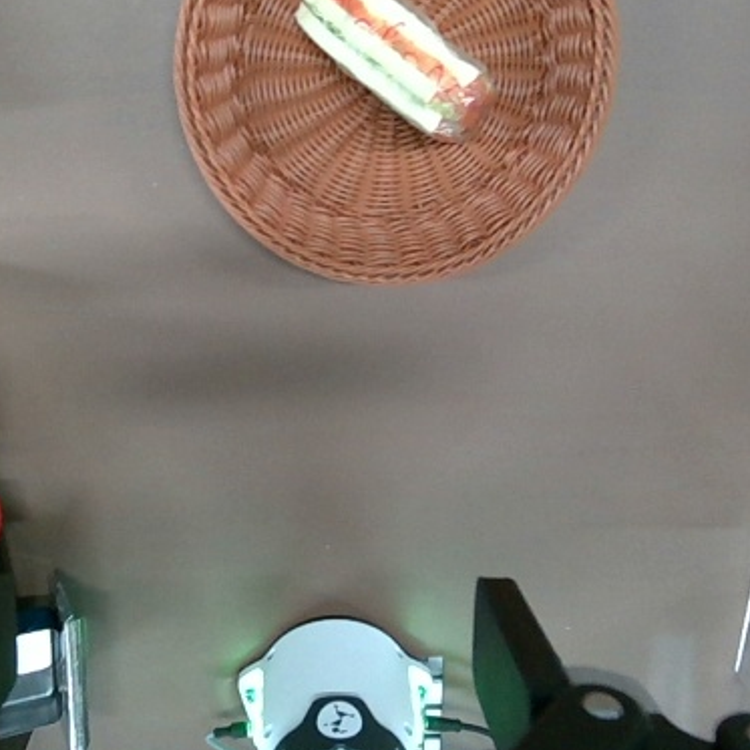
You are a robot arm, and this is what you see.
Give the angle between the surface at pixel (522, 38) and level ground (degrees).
~2 degrees
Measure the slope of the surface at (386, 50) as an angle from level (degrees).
~43 degrees
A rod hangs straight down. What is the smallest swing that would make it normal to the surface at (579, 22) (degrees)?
~61 degrees
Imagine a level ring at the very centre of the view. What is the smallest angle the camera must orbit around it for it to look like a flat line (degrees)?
~66 degrees
